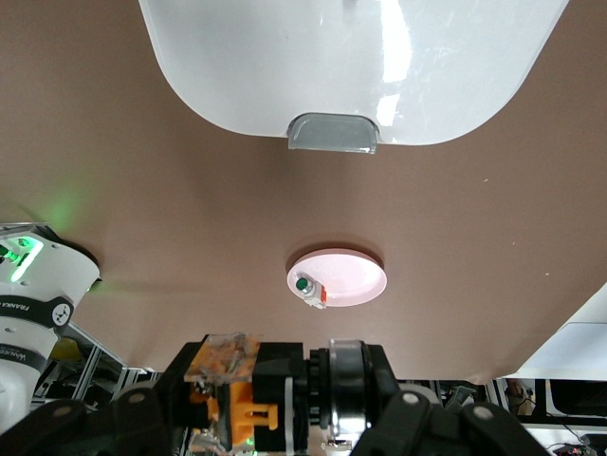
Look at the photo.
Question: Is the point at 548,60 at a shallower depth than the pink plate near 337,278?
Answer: yes

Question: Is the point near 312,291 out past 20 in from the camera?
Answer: yes

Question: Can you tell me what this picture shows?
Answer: It shows a brown tabletop seen from my wrist camera, with a small pink plate holding a little object, a large glossy white item at the top, and part of a robot arm on the left.

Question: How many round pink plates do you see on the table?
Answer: Just one.

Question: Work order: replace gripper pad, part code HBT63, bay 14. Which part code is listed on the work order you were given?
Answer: HBT63

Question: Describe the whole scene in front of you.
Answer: I'm looking at a brown work surface with a round pink plate on it, and a small white object with green and orange parts rests on the plate. A shiny white panel or tray with a translucent grey tab is at the top, and my black and orange gripper fills the bottom. A white robot arm with a glowing green light is on the left, with metal framing and some equipment beyond the table's edge.

